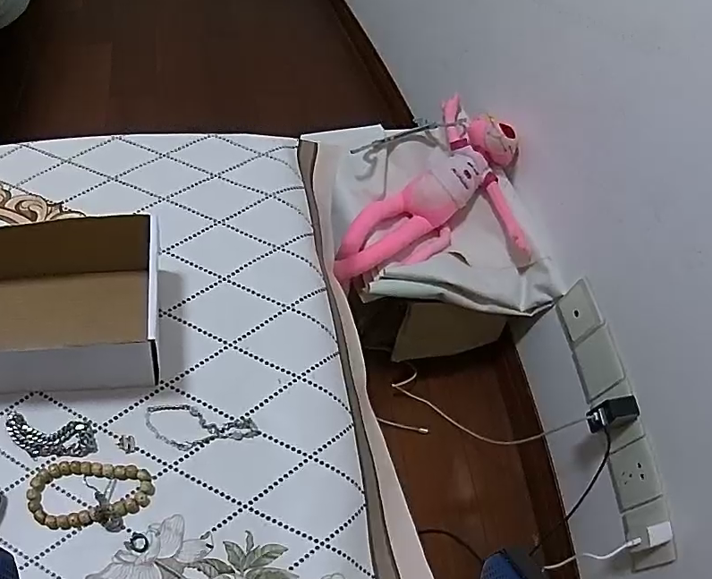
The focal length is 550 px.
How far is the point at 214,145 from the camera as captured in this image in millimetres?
576

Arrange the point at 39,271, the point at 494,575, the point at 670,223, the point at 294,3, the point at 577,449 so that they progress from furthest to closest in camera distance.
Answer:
the point at 294,3, the point at 577,449, the point at 670,223, the point at 39,271, the point at 494,575

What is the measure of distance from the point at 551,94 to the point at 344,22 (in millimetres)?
1076

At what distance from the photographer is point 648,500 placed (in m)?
0.65

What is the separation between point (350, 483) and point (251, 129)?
106.4 centimetres

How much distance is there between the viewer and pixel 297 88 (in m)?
1.44

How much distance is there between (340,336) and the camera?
49.2 cm

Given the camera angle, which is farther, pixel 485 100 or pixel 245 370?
pixel 485 100

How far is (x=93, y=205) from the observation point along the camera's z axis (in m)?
0.49

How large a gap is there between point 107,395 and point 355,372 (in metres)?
0.22

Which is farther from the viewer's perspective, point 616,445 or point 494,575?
point 616,445

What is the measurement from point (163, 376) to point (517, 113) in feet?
2.60

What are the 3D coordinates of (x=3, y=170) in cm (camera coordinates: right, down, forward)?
(-36.0, -14.3, 48.9)

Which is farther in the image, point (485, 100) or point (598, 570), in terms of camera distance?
point (485, 100)

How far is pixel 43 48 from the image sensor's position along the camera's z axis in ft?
4.40

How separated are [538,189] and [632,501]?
0.51 metres

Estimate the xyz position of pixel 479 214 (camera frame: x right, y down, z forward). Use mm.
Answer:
(221, -137, 961)

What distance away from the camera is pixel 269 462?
1.283ft

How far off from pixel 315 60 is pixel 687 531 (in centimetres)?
147.5

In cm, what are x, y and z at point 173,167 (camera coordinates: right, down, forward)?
(-18.3, -13.1, 54.2)

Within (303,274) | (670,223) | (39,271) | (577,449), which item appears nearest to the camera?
(39,271)

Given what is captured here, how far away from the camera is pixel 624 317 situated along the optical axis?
0.73 meters

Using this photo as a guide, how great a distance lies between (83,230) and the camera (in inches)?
15.83
